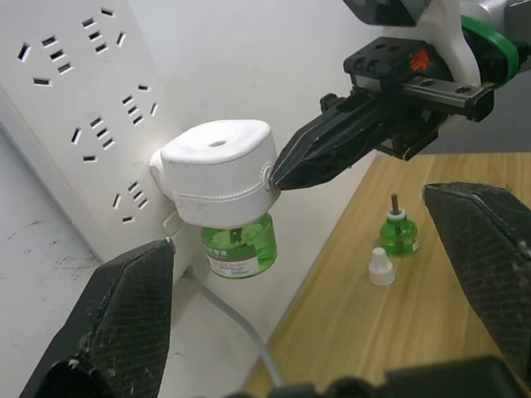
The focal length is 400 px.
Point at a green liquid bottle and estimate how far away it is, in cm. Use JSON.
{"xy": [237, 251], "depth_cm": 21.2}
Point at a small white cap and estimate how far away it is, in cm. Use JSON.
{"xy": [380, 266], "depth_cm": 42.9}
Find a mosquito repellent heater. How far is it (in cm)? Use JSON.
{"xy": [218, 167], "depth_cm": 18.6}
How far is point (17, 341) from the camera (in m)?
0.205
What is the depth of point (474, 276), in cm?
8.3
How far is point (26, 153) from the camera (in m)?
0.176
